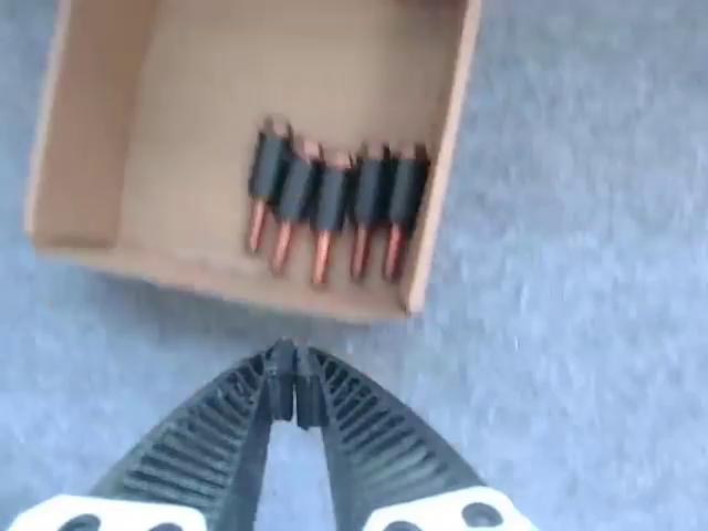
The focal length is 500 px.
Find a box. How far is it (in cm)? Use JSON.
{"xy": [90, 133], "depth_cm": 26.1}
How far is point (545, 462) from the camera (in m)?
0.271
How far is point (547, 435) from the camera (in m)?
0.270
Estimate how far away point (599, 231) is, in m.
0.266
